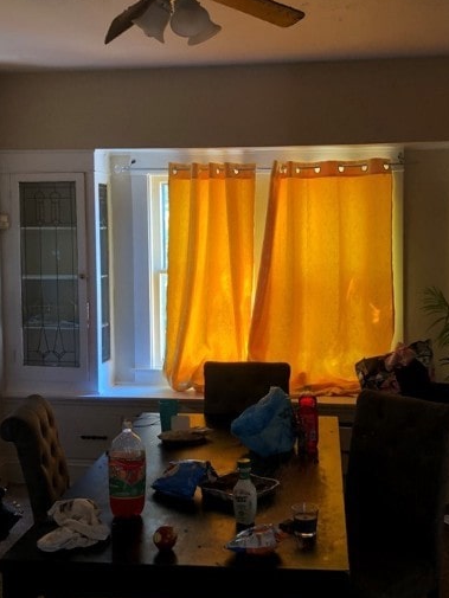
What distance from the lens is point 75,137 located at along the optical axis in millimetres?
4376

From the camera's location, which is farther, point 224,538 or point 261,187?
point 261,187

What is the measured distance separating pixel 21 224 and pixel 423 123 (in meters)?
2.46

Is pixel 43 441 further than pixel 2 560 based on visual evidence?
Yes

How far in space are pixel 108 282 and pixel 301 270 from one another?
4.09 feet

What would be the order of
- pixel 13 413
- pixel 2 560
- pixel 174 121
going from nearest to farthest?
pixel 2 560 → pixel 13 413 → pixel 174 121

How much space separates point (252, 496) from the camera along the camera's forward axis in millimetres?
2087

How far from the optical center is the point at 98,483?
2.49m

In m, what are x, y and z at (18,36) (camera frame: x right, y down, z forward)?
(-1.00, -1.28, 3.53)

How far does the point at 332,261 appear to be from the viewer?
4.43 metres

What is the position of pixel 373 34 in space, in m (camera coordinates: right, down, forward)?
(0.73, -1.28, 3.50)

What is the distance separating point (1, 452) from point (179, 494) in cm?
255

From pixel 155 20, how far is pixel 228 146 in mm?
1972

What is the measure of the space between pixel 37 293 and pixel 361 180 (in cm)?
210

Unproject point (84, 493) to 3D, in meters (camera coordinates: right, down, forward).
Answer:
(-0.45, 0.62, 2.40)

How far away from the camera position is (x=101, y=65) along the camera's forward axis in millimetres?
4194

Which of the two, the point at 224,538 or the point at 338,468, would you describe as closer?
the point at 224,538

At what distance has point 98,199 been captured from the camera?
14.6ft

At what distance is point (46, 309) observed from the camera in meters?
4.56

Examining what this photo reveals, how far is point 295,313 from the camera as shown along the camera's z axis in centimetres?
448

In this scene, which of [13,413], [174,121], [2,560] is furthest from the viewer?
[174,121]

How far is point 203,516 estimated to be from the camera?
7.18ft

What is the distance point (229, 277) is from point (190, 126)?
3.15ft
